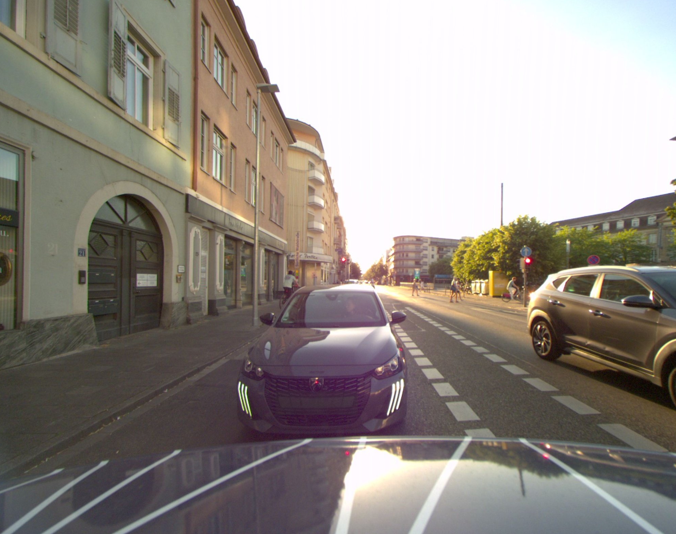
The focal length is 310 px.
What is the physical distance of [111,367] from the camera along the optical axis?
563cm

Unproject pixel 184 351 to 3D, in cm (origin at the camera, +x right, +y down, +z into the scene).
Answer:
(-325, 182, 690)

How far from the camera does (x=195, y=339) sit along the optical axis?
26.8 feet

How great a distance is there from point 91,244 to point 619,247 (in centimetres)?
9591

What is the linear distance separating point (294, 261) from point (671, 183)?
32304 mm

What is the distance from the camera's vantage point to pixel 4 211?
514cm

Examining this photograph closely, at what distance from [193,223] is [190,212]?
316 millimetres

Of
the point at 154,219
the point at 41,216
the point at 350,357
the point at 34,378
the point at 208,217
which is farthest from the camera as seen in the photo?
the point at 208,217

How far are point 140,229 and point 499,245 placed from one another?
28478 mm

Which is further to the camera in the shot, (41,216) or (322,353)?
(41,216)

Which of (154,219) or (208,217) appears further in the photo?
(208,217)

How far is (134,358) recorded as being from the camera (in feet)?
20.4

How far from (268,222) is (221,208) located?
5.77 m

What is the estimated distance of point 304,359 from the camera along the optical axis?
9.89ft

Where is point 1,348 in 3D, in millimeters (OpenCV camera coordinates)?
(-4754, 1180, 4809)

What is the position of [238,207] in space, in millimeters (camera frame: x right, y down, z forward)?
(-4076, -2456, 13541)

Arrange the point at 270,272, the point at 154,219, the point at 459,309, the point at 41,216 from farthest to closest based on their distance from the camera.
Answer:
the point at 270,272 → the point at 459,309 → the point at 154,219 → the point at 41,216

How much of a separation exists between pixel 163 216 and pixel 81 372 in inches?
178

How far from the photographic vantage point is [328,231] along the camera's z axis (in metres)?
48.0

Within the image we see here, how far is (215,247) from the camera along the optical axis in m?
11.3

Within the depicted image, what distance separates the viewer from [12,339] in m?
5.01

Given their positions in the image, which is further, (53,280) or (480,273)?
(480,273)

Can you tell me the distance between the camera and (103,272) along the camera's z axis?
7.02 metres
